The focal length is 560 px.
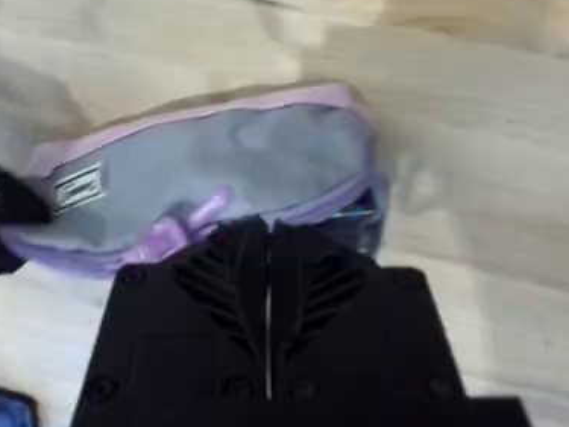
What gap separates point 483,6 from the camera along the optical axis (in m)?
0.276

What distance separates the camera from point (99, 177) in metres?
0.305

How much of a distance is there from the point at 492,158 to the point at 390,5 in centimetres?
10.4

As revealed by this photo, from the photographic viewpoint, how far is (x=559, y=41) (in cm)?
27.9

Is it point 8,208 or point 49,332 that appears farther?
point 49,332

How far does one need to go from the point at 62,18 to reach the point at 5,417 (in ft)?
1.252

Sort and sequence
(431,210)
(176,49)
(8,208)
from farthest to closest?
(431,210) > (176,49) > (8,208)

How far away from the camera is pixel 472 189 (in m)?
0.328

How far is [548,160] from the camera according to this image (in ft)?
1.022

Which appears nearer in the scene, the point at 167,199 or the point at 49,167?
the point at 167,199

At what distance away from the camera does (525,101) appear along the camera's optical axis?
0.297 m

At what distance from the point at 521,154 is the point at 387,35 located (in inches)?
3.96

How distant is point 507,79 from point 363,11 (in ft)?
0.274

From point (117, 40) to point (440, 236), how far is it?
0.227 m

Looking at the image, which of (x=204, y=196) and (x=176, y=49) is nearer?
(x=204, y=196)

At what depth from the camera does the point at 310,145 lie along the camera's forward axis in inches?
10.44

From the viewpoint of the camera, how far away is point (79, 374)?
0.478 metres

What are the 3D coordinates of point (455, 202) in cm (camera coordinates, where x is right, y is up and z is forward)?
(10.2, 0.7, 33.4)

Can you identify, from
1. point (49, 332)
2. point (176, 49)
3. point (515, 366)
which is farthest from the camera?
point (49, 332)

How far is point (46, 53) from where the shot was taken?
32.8cm

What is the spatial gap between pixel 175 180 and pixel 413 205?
148 mm

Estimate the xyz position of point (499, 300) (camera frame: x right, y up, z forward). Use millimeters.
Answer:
(139, -56, 366)

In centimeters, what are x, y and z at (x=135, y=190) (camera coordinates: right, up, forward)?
(-7.8, 1.2, 29.0)
